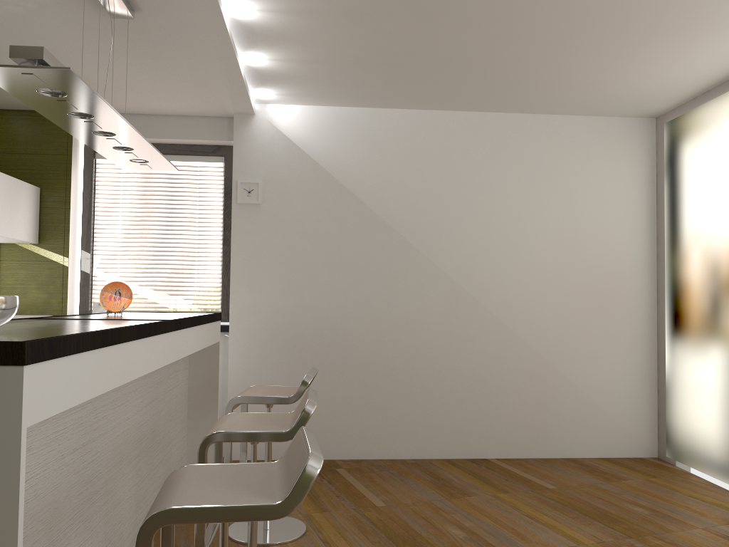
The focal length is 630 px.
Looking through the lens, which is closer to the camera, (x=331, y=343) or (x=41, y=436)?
(x=41, y=436)

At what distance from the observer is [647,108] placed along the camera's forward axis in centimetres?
493

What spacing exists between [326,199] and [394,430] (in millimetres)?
1881

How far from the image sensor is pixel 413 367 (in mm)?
4943

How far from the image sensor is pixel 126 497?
2.90 m

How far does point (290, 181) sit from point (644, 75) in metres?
2.62

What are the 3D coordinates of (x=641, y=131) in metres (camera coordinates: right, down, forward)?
(2.27, -1.16, 5.17)

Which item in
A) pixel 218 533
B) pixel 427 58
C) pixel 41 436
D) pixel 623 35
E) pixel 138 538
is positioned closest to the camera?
pixel 138 538

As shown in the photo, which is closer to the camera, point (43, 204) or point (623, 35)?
point (623, 35)

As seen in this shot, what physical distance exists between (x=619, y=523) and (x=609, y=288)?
2080mm

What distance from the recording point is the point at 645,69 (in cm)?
410

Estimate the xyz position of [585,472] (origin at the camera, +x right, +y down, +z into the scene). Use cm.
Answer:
(161, 145, 459)

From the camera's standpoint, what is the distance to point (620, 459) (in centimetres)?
498

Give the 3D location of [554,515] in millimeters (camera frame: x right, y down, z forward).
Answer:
(1101, 1402, 3663)

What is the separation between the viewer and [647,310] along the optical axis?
5.11 metres

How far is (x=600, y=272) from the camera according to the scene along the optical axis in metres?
5.09

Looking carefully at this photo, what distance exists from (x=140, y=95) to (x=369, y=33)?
1853 millimetres

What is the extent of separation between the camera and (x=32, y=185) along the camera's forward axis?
4.73 m

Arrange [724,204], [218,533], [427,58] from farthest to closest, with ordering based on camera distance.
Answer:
[724,204] → [427,58] → [218,533]

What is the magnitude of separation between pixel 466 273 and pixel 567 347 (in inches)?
39.7

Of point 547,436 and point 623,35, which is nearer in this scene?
point 623,35

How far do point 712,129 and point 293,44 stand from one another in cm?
294

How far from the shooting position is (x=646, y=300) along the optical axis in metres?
5.11
